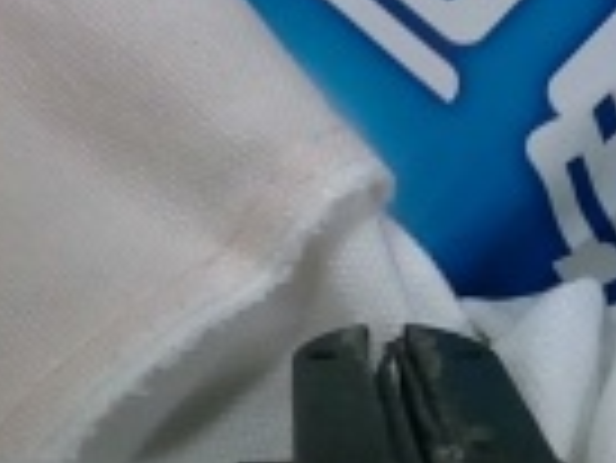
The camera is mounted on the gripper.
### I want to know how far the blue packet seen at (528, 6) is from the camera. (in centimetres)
Approx. 13.0 cm

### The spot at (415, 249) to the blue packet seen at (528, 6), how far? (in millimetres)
Approx. 40 mm

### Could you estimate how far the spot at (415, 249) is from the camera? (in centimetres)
Approx. 11.1 cm

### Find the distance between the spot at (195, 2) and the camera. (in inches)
Approx. 5.2 in

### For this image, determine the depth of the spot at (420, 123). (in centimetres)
Approx. 12.6 cm

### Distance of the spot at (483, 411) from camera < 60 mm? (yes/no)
No

